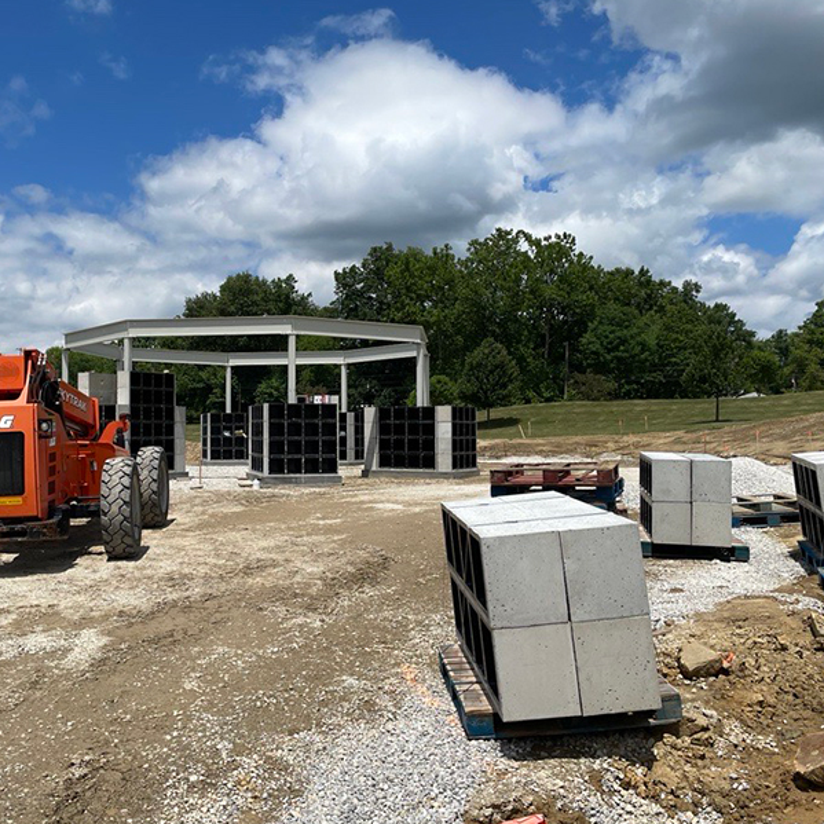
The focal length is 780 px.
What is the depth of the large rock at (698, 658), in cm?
652.0
